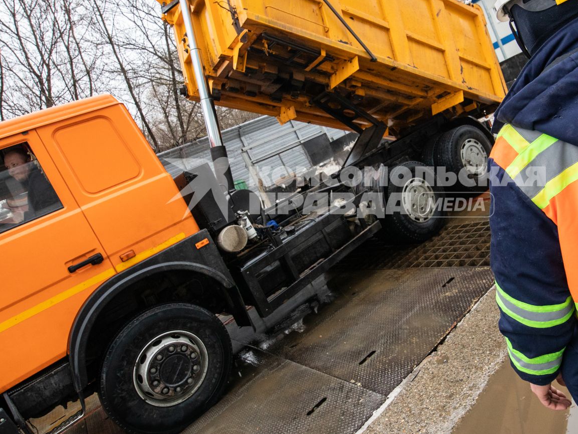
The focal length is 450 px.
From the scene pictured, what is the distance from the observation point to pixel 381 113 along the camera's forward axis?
17.7ft

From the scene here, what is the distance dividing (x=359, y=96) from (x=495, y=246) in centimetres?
401

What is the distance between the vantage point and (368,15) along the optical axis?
4193mm

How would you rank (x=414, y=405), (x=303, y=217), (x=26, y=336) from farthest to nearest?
(x=303, y=217) > (x=26, y=336) > (x=414, y=405)

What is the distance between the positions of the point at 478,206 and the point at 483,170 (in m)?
0.57

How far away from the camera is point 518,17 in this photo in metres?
1.14

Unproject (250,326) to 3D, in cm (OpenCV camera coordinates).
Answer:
(-34, 105, 453)

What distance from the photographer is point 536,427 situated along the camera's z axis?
6.51 feet

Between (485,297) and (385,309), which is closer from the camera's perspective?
(485,297)

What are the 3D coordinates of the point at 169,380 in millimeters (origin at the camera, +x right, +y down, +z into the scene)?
(-807, 1134, 3399)

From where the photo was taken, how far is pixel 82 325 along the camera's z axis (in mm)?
3197

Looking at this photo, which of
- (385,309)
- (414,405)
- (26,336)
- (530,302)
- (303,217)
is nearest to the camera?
(530,302)

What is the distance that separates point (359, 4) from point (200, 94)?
5.67ft

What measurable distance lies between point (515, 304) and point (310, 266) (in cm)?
321

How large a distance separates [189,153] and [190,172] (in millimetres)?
9920

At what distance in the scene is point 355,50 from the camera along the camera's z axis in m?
3.97

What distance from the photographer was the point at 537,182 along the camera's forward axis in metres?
0.96

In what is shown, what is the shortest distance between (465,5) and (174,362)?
5217mm

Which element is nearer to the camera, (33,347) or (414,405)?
(414,405)

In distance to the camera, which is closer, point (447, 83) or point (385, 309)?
point (385, 309)

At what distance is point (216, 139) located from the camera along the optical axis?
3.99 m

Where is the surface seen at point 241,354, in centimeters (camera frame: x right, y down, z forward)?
(-41, 126, 437)

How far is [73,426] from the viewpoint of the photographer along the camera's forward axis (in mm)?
4552
